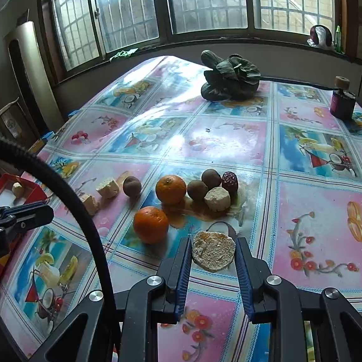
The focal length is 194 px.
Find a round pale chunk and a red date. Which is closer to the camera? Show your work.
Round pale chunk: at (213, 252), depth ≈ 11.4 cm
Red date: at (229, 181), depth ≈ 20.9 cm
Compare the depths: 11.4 < 20.9
Closer to the camera: round pale chunk
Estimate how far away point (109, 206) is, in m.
0.219
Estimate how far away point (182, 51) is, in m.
1.030
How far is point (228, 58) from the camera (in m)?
0.419
